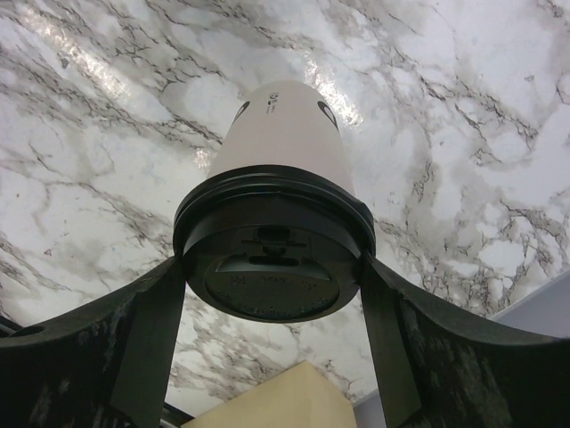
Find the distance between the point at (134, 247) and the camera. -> ~0.346 m.
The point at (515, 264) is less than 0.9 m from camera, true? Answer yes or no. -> Yes.
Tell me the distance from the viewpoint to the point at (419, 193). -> ~0.336 m.
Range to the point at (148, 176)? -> ~0.313 m.
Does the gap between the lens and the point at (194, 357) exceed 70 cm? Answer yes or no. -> No.
